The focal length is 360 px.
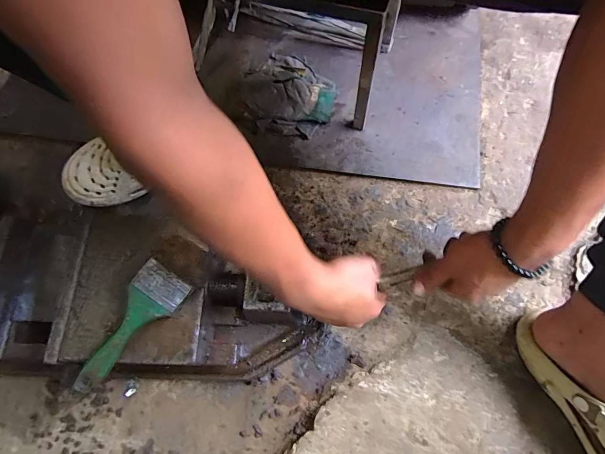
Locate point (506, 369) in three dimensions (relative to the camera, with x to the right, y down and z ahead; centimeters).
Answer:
(27.3, 19.1, 48.4)

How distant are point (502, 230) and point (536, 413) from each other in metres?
0.290

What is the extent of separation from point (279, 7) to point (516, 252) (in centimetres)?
63.1

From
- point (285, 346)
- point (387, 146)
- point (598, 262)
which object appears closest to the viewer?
point (598, 262)

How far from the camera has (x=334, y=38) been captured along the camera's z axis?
693 mm

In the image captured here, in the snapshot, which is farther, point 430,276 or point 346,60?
point 346,60

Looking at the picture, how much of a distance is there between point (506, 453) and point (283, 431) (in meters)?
0.276

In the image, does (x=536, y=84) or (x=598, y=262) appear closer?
(x=598, y=262)

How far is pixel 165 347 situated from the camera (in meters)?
0.406

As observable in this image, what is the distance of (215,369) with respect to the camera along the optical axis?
468 millimetres

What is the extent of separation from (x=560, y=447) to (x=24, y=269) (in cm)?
72.0

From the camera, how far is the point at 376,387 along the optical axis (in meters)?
0.476

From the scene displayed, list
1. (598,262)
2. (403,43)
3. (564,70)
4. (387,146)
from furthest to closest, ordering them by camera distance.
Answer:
(403,43), (387,146), (598,262), (564,70)

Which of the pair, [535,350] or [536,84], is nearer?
[535,350]

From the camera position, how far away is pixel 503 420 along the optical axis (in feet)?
1.480

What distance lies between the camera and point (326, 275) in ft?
1.156

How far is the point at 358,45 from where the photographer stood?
2.244ft

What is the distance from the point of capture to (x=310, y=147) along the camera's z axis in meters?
0.614

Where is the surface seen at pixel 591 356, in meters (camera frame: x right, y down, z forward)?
(0.314, 0.140, 0.391)

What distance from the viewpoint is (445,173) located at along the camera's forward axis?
1.914 feet

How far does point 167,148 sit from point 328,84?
0.501m

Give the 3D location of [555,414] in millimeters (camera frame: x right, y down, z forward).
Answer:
(317, 235, 452)

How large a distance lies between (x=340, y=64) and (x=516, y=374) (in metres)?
0.570
